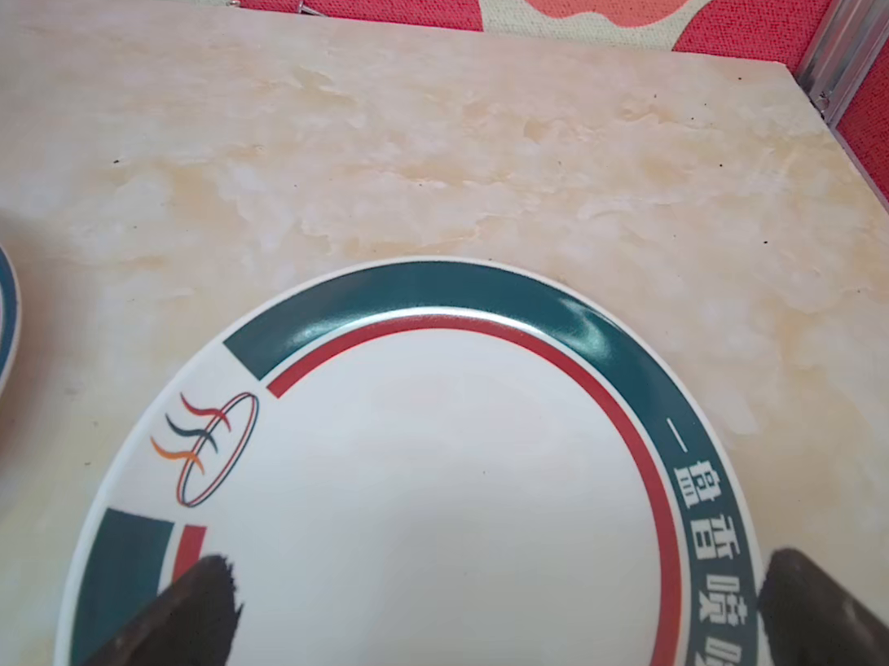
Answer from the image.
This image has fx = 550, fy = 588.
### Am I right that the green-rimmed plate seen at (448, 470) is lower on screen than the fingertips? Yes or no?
no

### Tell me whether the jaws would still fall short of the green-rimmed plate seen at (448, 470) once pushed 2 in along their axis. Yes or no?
yes

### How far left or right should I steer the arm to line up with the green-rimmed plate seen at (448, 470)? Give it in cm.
left: 1.4

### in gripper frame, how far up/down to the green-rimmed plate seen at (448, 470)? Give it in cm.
down: 4.4

